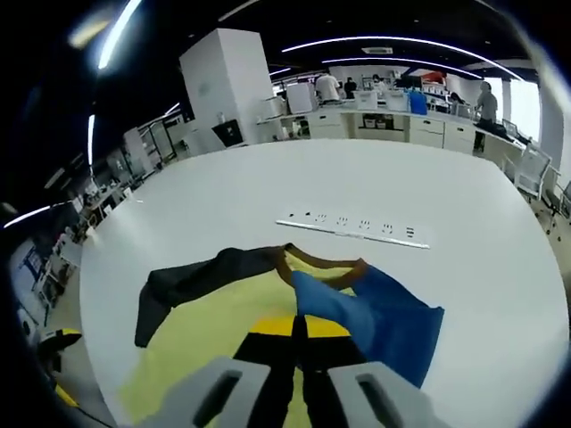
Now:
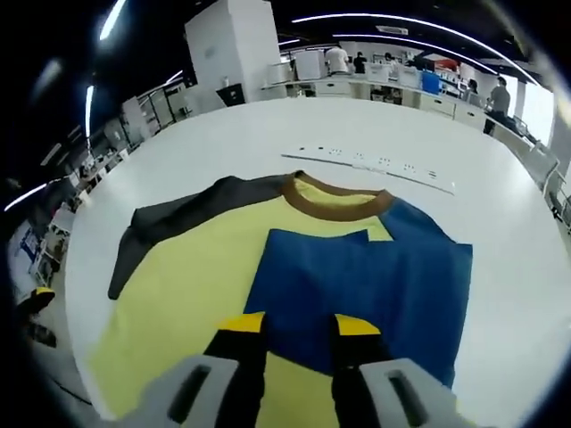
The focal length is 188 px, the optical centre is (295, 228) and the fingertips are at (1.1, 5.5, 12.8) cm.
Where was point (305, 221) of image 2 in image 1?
[294, 293]
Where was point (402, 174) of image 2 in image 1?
[380, 236]
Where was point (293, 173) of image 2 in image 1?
[284, 245]
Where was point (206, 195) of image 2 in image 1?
[211, 266]
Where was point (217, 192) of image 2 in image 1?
[220, 263]
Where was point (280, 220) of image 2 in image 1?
[274, 292]
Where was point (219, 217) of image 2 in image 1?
[224, 287]
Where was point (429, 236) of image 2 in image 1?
[398, 302]
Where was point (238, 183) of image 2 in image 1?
[238, 254]
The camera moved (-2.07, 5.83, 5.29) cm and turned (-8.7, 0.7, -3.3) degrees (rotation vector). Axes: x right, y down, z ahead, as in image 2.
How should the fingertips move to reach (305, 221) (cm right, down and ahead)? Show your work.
In image 1: (294, 293)
Lens distortion: too large to triangulate
Estimated depth ≈ 20.0 cm
Right of the camera = (x - centre x) × depth / focal length = (305 - 295) × 20.0 / 188 = 1.1 cm
Down from the camera = (y - centre y) × depth / focal length = (221 - 228) × 20.0 / 188 = -0.7 cm
From the fingertips = (right, down, depth) - fingertips = (1.1, -0.7, 20.0) - (1.1, 5.5, 12.8) = (0.0, -6.2, 7.2) cm
Between the fingers? no
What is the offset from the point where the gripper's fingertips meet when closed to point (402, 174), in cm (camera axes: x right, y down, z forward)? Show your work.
In image 1: (380, 236)
Lens distortion: too large to triangulate
Estimated depth ≈ 24.3 cm
Right of the camera ≈ 16.1 cm
Down from the camera ≈ -8.2 cm
From the fingertips = (right, down, depth) - fingertips = (16.1, -8.2, 24.3) - (1.1, 5.5, 12.8) = (15.0, -13.7, 11.5) cm
Between the fingers? no
